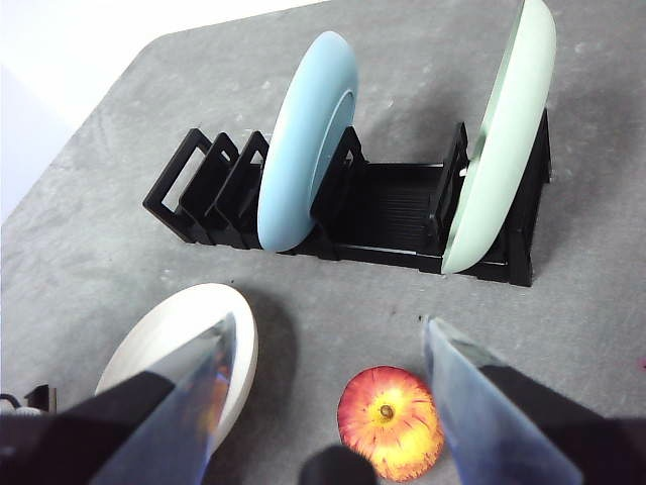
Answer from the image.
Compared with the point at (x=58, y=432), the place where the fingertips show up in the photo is higher.
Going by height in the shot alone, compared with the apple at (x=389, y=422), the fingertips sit higher.
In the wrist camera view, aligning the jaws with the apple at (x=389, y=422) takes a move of 3.8 centimetres right and 14.2 centimetres down.
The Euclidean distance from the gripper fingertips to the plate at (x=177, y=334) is 38.4 centimetres.
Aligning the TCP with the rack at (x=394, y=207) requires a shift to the right.
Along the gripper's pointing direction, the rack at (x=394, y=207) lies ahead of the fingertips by 32.6 centimetres.
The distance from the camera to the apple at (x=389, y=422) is 29.2 centimetres.
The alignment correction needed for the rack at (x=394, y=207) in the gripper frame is 6.5 centimetres right and 6.2 centimetres down.
